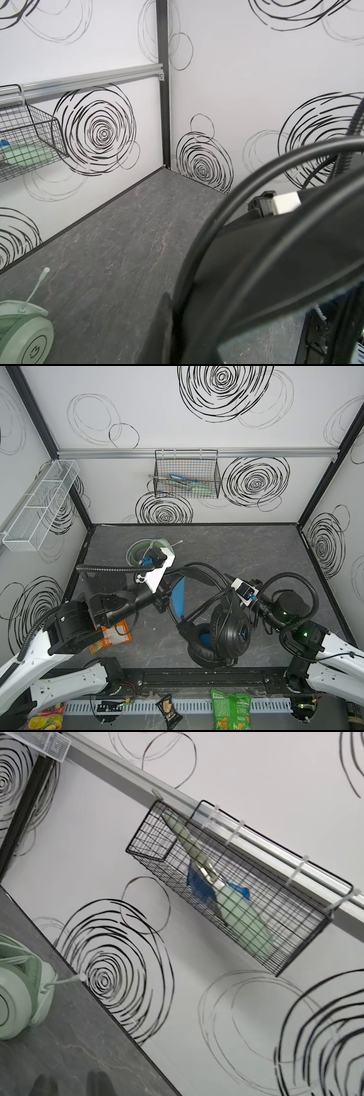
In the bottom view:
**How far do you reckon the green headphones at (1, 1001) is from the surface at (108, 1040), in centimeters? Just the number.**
26.1

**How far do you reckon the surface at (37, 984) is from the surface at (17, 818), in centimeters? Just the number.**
53.3

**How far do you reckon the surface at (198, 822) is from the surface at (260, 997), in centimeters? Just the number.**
30.6

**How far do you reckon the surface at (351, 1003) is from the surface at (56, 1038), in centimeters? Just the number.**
46.0

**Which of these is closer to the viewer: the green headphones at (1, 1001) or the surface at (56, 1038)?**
green headphones at (1, 1001)

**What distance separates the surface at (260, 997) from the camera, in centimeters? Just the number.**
65.1

